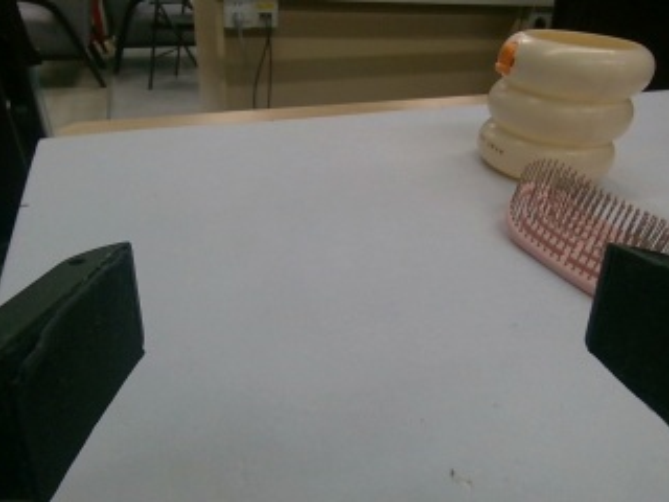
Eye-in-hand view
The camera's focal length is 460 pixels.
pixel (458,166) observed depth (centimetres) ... 38.1
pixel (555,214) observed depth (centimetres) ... 27.3
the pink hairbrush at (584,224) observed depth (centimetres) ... 26.2
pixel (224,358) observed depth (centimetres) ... 19.0
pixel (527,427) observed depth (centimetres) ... 17.4
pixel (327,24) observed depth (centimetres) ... 150.7
